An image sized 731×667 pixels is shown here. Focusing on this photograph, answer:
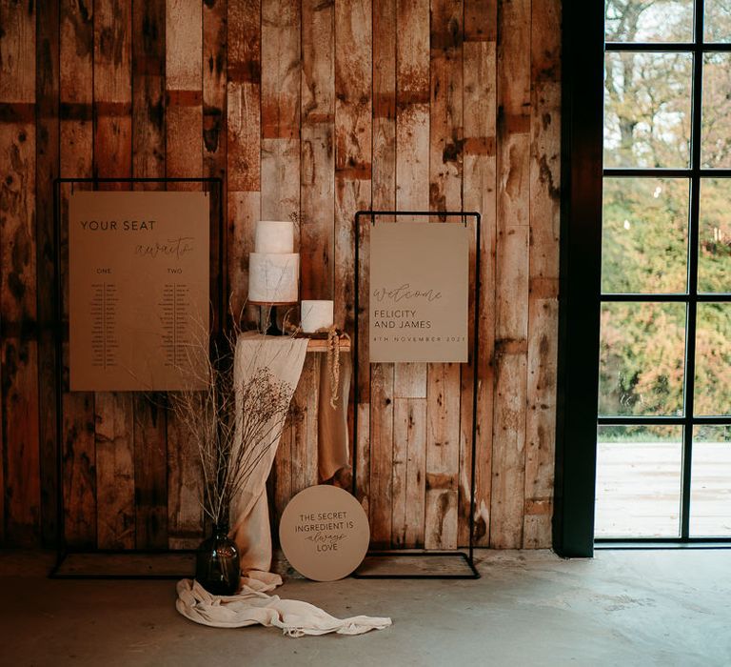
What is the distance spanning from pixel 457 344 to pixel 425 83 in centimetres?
107

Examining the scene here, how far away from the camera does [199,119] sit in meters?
3.41

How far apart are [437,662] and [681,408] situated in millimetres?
1639

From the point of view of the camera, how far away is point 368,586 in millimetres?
3225

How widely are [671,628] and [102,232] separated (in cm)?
256

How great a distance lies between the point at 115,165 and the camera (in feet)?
11.2

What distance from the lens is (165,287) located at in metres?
3.37

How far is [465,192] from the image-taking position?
3.46m

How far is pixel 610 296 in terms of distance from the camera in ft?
11.6

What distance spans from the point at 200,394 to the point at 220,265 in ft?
1.72

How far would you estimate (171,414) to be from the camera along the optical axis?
11.5 feet

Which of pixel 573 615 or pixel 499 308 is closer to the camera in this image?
pixel 573 615

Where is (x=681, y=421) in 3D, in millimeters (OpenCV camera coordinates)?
(1338, 373, 3584)

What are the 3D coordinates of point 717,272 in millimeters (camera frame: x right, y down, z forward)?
(1483, -255, 3564)

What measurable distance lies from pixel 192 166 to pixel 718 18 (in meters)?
2.24

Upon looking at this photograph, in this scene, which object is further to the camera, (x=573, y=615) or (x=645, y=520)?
(x=645, y=520)

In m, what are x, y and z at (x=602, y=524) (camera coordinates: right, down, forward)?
(1.02, 0.82, 3.64)

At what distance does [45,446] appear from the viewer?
354cm

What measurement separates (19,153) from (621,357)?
2623mm

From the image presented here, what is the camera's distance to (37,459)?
11.6 ft
